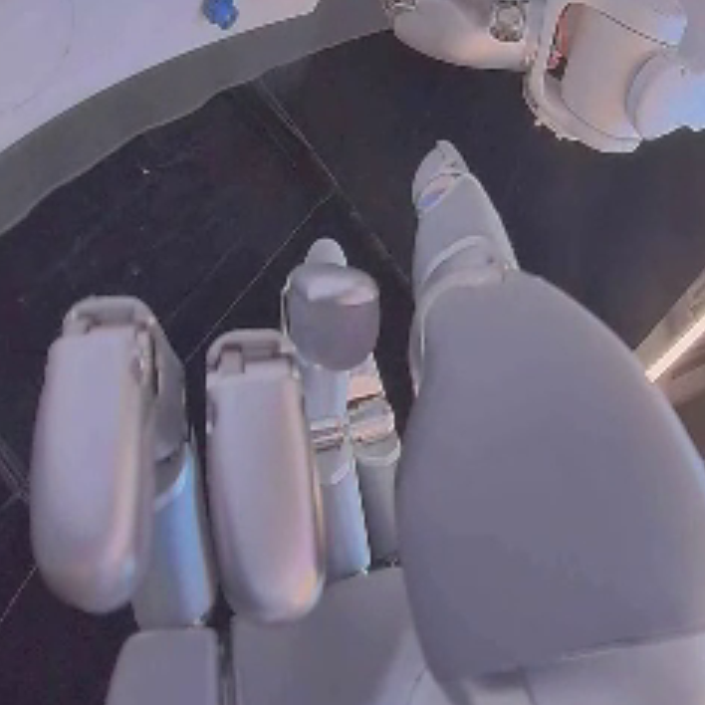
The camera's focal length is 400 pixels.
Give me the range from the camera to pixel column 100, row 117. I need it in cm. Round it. ~25 cm
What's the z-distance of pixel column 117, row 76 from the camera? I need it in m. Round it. ~0.23 m
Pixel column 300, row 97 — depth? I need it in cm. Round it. ~81 cm
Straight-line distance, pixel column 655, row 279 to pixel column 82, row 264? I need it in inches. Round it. ~59 in
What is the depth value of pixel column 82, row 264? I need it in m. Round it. ~0.65 m
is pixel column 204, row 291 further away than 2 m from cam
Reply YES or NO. NO
